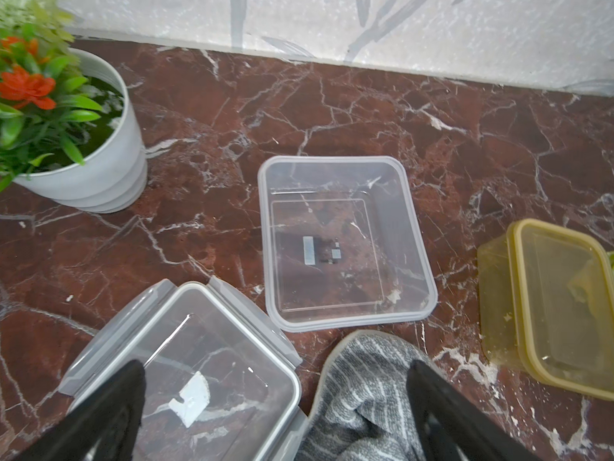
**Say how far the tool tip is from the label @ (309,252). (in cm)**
approx. 24.0 centimeters

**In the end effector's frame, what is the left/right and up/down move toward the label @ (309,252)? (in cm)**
4.0 centimeters right; 8.6 centimeters down

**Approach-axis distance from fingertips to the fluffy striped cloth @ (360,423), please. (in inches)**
approx. 3.0 inches

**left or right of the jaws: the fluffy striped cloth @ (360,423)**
right

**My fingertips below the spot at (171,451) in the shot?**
no

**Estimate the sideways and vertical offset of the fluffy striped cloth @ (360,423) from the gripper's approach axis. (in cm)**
7.7 centimeters right; 17.1 centimeters down

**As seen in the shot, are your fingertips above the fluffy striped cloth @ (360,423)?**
yes

